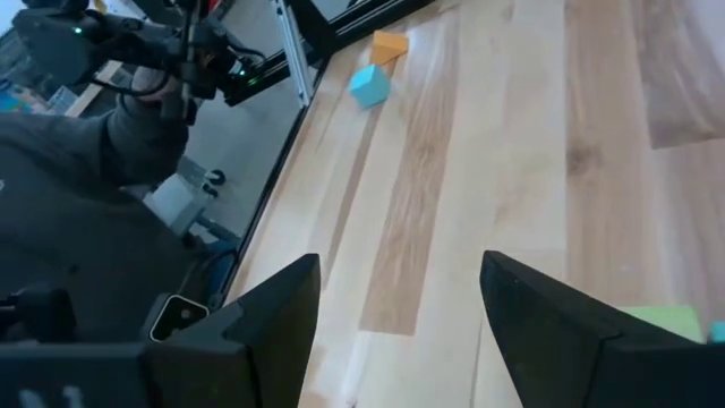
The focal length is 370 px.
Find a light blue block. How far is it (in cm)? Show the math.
Position in the image: (370, 83)
Edges: (359, 70), (380, 101)
Span in pixels = √((380 − 359)² + (101 − 70)²) = 37 px
Real span ≈ 4.0 cm
Distance from the camera = focal length × real span / span in pixels = 370 × 4.0 / 37 = 40.0 cm
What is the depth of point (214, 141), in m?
3.36
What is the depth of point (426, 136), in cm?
32.8
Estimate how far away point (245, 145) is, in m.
2.89
